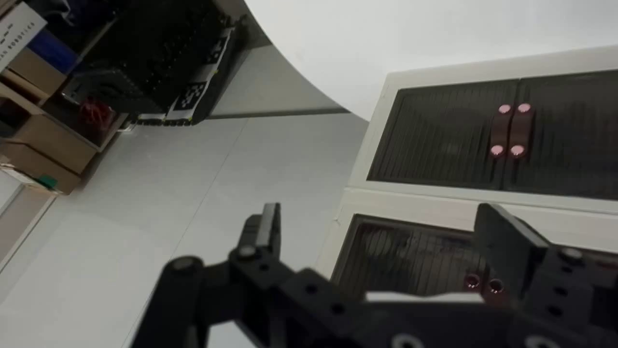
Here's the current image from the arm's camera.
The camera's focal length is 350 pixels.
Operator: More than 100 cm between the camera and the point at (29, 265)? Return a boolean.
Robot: True
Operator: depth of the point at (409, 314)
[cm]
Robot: About 9.1 cm.
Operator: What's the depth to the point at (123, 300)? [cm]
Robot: About 121.4 cm.
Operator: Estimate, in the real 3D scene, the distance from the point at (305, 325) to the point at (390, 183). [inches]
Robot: About 18.7 in.
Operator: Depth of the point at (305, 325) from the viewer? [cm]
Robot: About 9.0 cm.
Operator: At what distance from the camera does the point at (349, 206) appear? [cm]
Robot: About 56.5 cm.
